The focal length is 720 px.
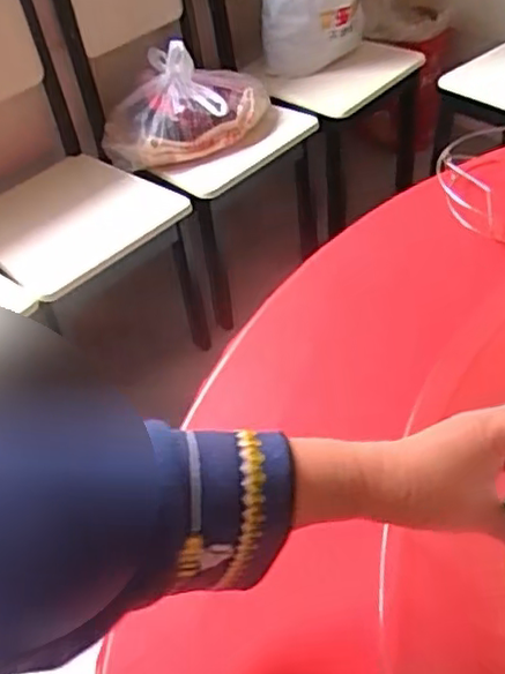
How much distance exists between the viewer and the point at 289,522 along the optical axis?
0.420m

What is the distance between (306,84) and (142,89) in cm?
54.0

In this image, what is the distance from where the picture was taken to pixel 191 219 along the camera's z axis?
4.947 feet

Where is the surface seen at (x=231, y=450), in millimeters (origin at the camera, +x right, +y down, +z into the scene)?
(-12, 63, 401)

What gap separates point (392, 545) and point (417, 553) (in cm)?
2.1

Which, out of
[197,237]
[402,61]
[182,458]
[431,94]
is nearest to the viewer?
[182,458]

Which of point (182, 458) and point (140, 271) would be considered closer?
point (182, 458)

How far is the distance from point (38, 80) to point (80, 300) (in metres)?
0.492

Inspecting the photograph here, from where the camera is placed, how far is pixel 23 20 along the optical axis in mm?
1358

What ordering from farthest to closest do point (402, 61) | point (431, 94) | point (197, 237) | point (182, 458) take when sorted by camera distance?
point (431, 94)
point (402, 61)
point (197, 237)
point (182, 458)

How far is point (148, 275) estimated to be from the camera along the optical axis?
1.614m

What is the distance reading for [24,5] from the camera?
1332mm

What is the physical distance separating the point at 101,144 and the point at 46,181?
0.549 feet

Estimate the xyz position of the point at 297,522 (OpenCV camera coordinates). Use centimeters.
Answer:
(2.6, 10.8, 42.3)

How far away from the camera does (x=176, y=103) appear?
1.530 meters

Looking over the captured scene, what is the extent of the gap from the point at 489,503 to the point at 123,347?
143.4 cm

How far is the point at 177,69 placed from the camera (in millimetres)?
1606

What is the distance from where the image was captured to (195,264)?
1.601m

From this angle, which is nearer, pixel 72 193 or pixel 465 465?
pixel 465 465

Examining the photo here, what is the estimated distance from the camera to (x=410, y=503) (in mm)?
403

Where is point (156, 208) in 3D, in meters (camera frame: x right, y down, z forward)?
(-0.203, -0.272, 1.520)

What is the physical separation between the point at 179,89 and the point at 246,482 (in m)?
1.310

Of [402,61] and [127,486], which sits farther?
[402,61]
